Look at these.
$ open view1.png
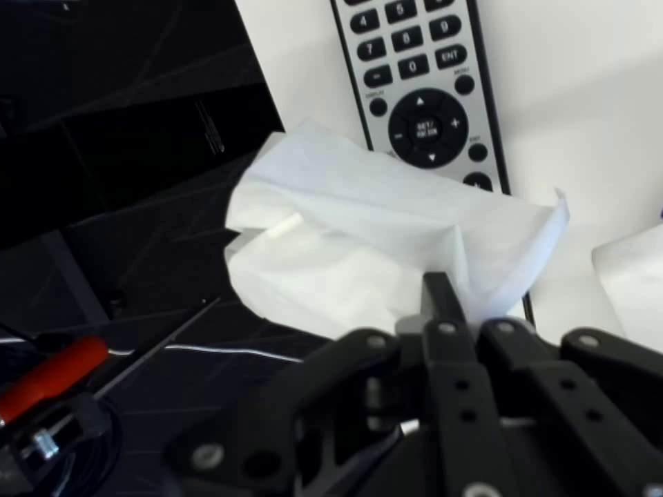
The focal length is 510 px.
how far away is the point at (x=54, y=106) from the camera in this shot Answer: 123.9 cm
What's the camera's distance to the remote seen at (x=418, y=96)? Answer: 19.1 cm
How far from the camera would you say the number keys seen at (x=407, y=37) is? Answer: 18.6 cm
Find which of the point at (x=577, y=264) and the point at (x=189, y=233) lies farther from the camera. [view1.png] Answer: the point at (x=189, y=233)
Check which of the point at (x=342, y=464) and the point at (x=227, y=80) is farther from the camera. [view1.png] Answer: the point at (x=227, y=80)
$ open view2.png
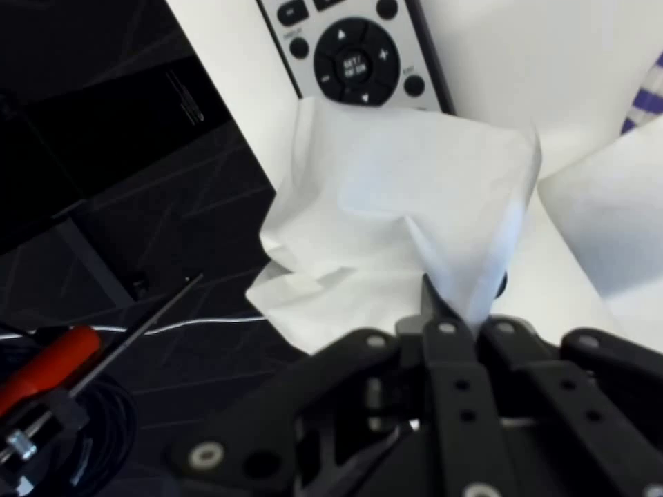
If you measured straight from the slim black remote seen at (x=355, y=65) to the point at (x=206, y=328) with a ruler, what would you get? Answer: 133.8 cm
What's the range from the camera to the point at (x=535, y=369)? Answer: 10.1 cm
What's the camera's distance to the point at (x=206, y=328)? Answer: 142.8 cm
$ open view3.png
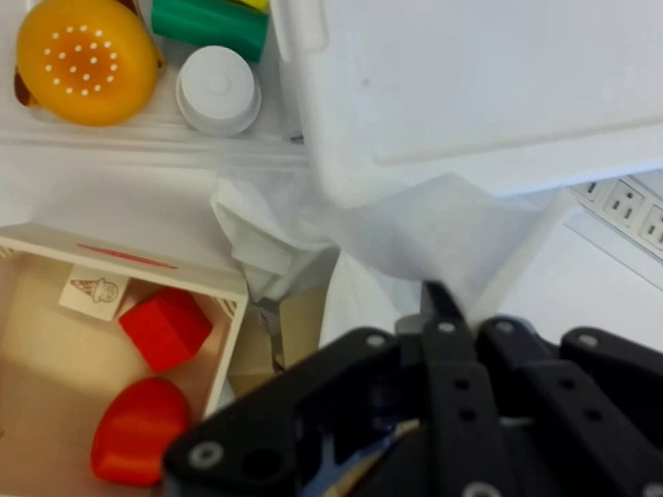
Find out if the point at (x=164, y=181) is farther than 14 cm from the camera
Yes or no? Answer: yes
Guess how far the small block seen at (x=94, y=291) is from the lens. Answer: 29.5 cm
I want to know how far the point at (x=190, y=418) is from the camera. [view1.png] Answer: 148.3 cm
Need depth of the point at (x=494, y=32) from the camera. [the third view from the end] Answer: 19.2 cm
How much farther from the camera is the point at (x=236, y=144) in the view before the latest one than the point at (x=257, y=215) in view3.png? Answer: 81.8 cm
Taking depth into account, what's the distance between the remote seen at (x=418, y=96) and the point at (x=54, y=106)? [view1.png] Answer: 128.8 cm
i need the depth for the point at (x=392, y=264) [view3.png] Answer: 17.4 cm
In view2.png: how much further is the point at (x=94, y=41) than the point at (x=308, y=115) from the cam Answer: 92.7 cm
